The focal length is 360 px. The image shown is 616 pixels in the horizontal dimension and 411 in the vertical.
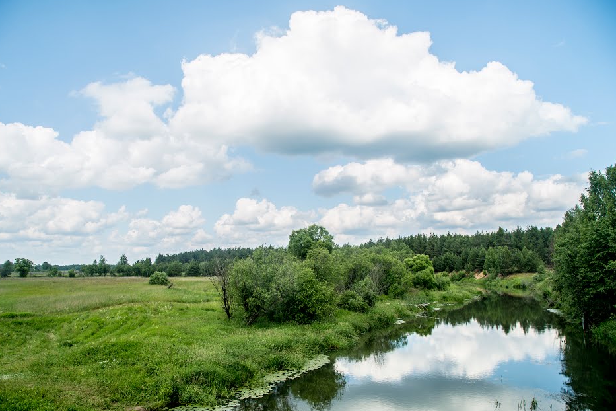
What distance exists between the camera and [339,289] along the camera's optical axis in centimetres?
5151

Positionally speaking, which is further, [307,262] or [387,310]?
[387,310]

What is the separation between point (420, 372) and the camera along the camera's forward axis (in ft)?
88.0

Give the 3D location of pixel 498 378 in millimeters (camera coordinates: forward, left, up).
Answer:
(25036, -12763, -11640)

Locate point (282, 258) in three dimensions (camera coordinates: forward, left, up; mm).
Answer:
(43441, 3042, -6321)

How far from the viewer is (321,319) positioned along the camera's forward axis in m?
38.2

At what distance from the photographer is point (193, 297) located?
49.5 meters

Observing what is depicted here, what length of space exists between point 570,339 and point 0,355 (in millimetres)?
47419

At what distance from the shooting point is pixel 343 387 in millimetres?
23128

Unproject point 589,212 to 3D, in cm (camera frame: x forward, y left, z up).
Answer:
(4289, -3235, -84)

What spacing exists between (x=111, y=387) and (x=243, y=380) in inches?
291

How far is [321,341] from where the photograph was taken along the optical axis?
3205 centimetres

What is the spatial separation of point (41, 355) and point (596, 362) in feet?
127

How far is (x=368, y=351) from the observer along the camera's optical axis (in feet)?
108

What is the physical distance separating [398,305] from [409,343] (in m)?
19.3

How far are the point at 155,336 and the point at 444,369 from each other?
21120 millimetres

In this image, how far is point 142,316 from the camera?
30780 mm

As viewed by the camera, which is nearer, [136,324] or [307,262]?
[136,324]

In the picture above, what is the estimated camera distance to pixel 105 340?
24.3 m

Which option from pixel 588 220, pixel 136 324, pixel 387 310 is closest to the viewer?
pixel 136 324

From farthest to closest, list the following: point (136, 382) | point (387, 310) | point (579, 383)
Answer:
point (387, 310) → point (579, 383) → point (136, 382)

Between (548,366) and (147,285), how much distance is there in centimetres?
6480

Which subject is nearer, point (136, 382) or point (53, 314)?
point (136, 382)
